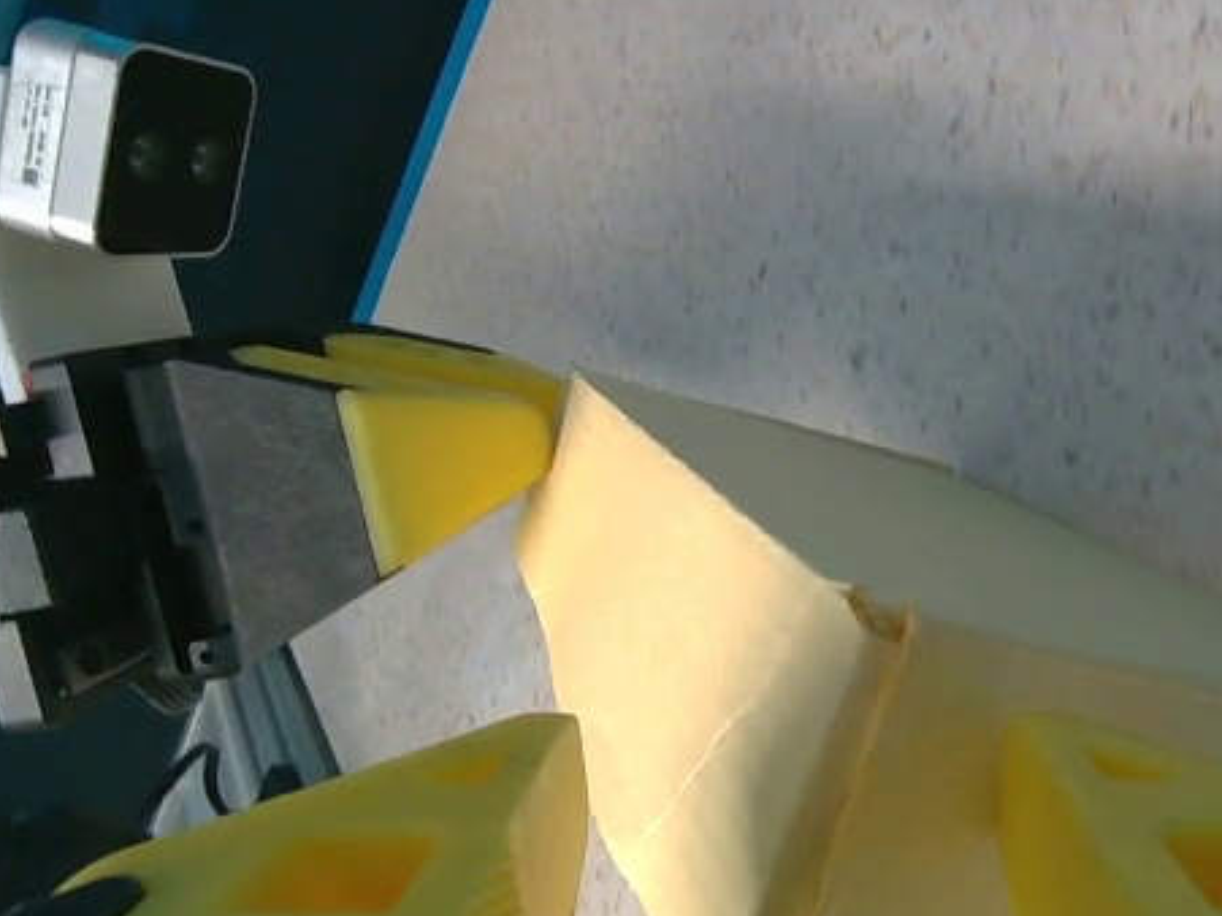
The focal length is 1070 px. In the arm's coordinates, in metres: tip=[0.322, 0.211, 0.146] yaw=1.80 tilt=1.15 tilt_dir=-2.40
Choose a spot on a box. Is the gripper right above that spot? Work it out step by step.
Box: pixel (716, 632)
Going straight down, the gripper lands at: (810, 767)
Gap right in the image: about -0.020 m
Gap up in the image: about 0.016 m
Image right, in the arm's axes = (cos(yaw), sin(yaw)) = (cos(1.80), sin(1.80)) = (-0.227, 0.974)
Image up, in the arm's axes = (-sin(yaw), cos(yaw)) = (-0.974, -0.227)
Move = gap right * image right + gap up * image up = -0.020 * (-0.227, 0.974) + 0.016 * (-0.974, -0.227) = (-0.011, -0.023) m
Goal = tip + move = (0.322, 0.211) + (-0.011, -0.023) = (0.311, 0.188) m
Distance to move = sqrt((-0.011)^2 + (-0.023)^2) = 0.025 m
Lined up (within 0.02 m)? 0.025 >= 0.02, so no
